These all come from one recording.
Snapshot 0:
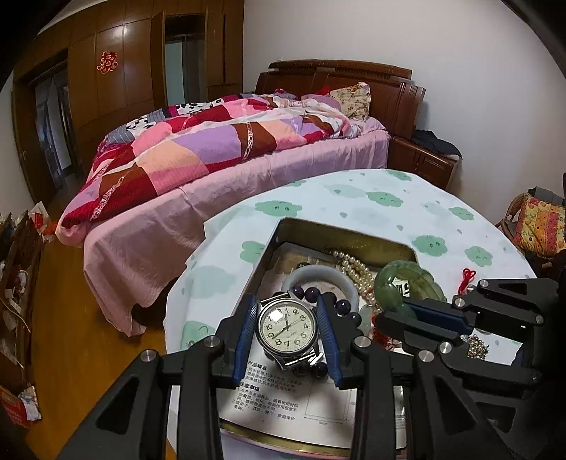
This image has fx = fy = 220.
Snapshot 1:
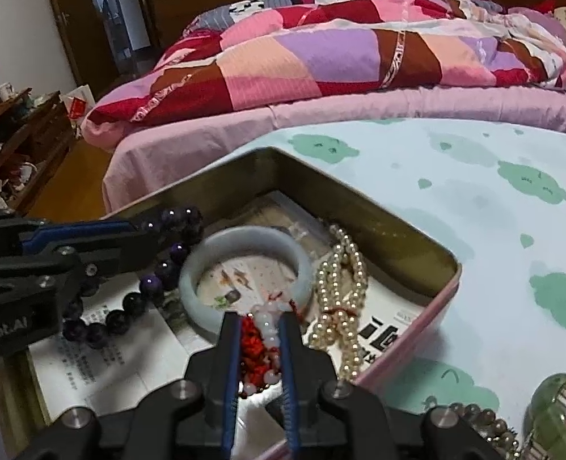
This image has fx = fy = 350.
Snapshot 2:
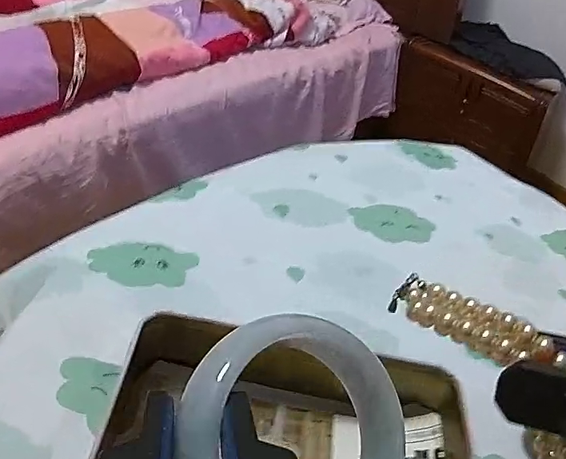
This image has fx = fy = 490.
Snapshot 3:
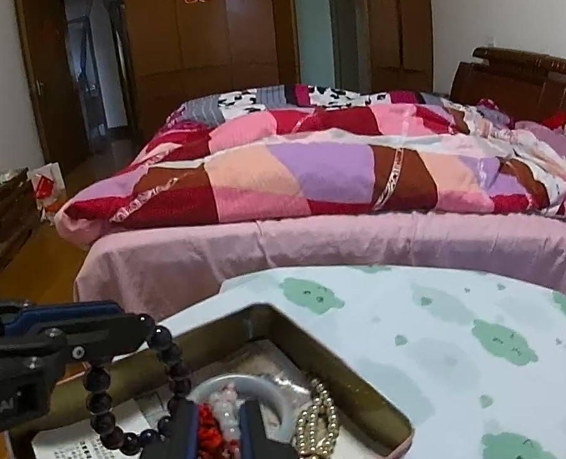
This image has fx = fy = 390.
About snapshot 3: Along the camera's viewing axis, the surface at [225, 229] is 842 millimeters out.
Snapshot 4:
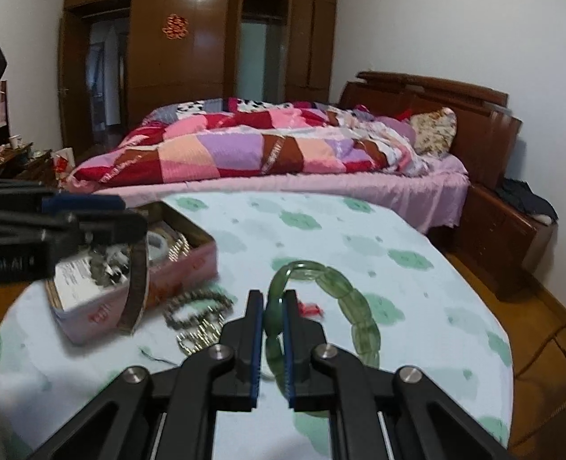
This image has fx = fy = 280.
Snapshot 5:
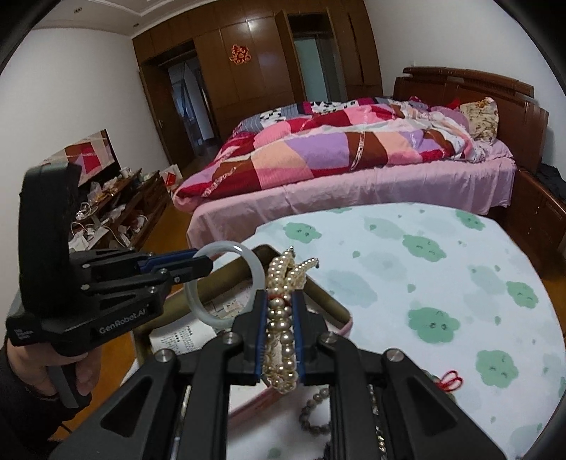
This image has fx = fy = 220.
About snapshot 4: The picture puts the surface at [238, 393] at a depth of 65 millimeters.
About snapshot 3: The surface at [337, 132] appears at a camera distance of 1126 millimeters.
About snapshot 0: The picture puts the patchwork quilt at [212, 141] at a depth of 737 millimeters.
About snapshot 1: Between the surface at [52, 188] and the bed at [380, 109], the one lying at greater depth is the surface at [52, 188].
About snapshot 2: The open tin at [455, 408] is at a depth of 206 millimeters.
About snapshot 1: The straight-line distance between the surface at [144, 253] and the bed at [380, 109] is 745 millimeters.
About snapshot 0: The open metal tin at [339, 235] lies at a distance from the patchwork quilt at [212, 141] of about 722 millimeters.
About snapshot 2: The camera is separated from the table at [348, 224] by 363 millimeters.
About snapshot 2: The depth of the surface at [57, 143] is 729 millimeters.
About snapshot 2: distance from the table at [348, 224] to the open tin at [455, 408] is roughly 180 millimeters
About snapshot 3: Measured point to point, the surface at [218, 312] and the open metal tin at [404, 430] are 197 millimeters apart.
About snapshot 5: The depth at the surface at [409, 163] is 796 millimeters.
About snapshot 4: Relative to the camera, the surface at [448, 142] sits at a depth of 1456 millimeters.
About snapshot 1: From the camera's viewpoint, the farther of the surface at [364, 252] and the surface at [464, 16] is the surface at [464, 16].
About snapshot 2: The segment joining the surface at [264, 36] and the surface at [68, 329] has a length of 1120 millimeters.
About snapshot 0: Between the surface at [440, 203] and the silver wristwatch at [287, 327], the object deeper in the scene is the surface at [440, 203].
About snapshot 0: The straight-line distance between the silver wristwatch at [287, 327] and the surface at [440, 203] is 416 millimeters.
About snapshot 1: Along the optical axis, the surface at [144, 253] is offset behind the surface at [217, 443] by 90 millimeters.
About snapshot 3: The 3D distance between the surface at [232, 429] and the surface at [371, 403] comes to 136 millimeters.
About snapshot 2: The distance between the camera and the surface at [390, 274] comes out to 331 millimeters.
